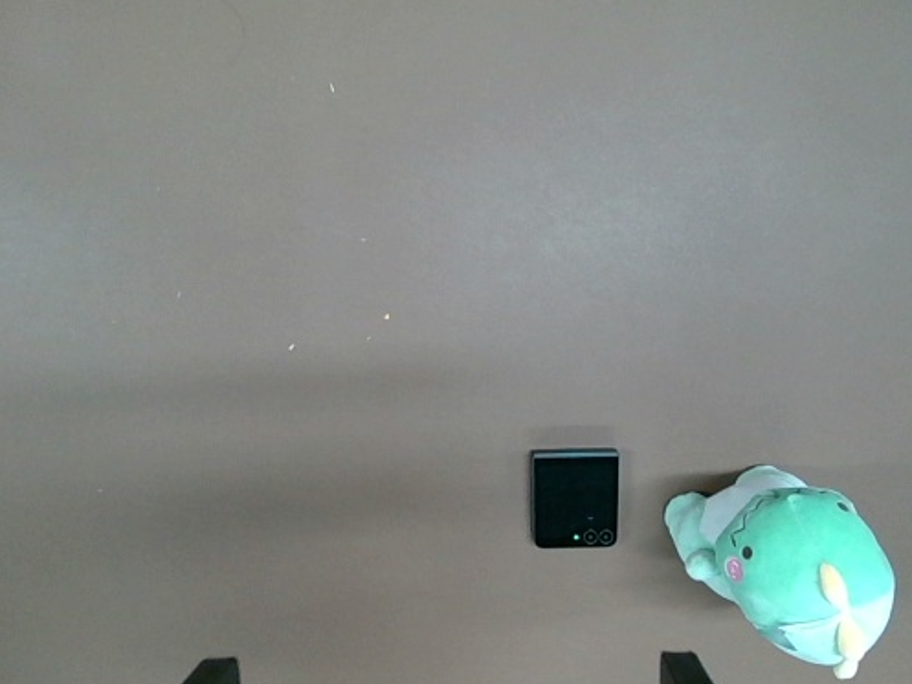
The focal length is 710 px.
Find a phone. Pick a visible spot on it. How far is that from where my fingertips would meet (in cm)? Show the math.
Where the fingertips would meet: pixel (451, 668), depth ≈ 16.4 cm
Phone: pixel (575, 497), depth ≈ 58.6 cm
Ahead = object depth - fingertip depth = 58.6 - 16.4 = 42.2 cm
Right of the fingertips ≈ 7.4 cm
Down from the fingertips ≈ 1.3 cm
Total distance = sqrt(ahead^2 + right^2 + down^2) = sqrt(42.2^2 + 7.4^2 + 1.3^2) = 42.9 cm
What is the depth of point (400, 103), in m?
0.55
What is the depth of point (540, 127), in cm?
54.9
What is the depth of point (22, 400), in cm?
58.2
